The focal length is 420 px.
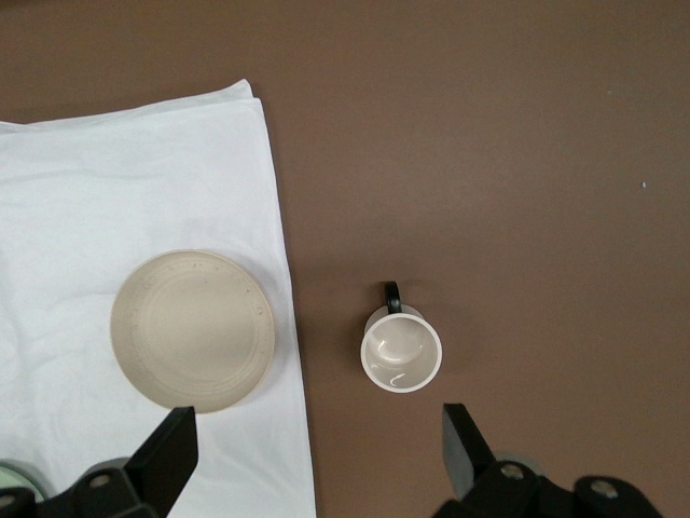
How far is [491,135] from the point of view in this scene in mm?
546

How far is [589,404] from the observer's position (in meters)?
0.571

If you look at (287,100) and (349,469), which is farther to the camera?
(349,469)

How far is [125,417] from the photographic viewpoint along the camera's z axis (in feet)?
1.973

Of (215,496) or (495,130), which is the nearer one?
(495,130)

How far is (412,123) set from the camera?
550 mm

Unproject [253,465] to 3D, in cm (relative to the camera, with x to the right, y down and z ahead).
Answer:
(-13.5, 29.4, 59.6)

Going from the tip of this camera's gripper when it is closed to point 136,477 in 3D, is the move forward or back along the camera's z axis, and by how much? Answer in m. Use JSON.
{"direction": "back", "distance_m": 0.052}

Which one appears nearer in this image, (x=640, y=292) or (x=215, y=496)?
(x=640, y=292)

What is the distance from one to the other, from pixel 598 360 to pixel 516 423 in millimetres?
141

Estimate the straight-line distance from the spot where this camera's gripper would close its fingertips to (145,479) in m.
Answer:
0.068

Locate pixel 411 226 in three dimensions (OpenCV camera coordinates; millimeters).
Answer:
(85, -47, 562)

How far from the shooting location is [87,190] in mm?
577

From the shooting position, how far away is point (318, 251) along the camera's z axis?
22.50 inches

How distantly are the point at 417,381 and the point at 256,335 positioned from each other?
0.225 meters

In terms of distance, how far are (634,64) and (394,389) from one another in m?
0.515

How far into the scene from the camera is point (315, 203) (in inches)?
22.27

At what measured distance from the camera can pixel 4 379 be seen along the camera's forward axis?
604 millimetres

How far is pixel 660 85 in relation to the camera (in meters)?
0.530

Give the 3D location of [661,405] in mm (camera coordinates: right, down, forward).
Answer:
(430, 198, 566)

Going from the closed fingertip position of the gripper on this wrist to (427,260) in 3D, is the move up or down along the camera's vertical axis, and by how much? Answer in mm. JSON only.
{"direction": "up", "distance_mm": 60}

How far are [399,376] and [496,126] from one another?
0.353 metres

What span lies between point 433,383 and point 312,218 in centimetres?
28.4

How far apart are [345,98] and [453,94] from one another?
0.464 feet

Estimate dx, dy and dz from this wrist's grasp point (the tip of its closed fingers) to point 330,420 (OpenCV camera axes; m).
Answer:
(-0.014, 0.167, 0.428)
